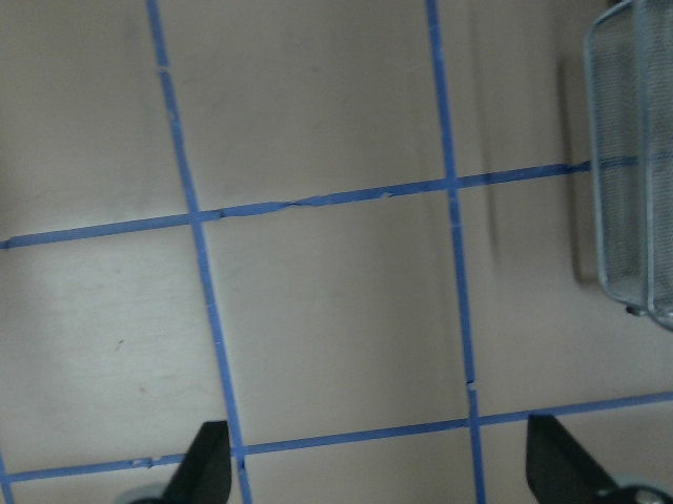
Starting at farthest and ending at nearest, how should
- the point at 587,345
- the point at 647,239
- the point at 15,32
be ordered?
the point at 587,345 > the point at 15,32 > the point at 647,239

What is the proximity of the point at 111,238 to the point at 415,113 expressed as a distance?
29.9 centimetres

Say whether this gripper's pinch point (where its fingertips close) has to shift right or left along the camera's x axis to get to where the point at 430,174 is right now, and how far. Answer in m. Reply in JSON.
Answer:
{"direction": "right", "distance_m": 0.072}

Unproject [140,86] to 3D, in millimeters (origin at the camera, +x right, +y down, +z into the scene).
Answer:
(-174, -145, 428)

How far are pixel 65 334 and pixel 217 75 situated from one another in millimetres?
284

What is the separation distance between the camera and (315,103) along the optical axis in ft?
1.417

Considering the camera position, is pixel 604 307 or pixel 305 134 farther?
pixel 604 307

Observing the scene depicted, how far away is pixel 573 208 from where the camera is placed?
450 mm

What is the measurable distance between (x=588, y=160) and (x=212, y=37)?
1.149ft

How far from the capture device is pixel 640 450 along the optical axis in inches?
19.48

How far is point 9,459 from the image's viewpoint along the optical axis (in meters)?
0.490

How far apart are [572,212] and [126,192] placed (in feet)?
1.340

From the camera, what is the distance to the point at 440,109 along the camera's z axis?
1.422 ft

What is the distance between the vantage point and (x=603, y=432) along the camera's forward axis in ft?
1.609

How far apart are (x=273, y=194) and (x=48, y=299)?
23.6cm

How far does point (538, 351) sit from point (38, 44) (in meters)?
0.535

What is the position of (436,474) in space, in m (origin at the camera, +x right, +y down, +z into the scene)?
(0.100, 0.226, 0.497)

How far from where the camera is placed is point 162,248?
45.4 centimetres

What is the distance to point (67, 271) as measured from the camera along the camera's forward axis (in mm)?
456

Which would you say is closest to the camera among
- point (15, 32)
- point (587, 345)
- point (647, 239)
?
point (647, 239)

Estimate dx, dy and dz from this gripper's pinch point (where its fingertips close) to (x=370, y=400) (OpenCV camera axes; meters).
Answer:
(0.020, 0.089, 0.322)

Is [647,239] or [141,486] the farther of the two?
[141,486]

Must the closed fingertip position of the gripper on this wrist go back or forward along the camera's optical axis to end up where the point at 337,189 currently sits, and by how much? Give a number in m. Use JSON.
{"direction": "forward", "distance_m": 0.285}

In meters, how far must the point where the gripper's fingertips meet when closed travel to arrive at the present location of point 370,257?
0.302

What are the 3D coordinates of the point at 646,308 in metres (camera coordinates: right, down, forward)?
(0.248, 0.045, 0.393)

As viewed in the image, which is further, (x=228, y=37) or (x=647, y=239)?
(x=228, y=37)

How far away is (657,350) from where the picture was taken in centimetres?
47.5
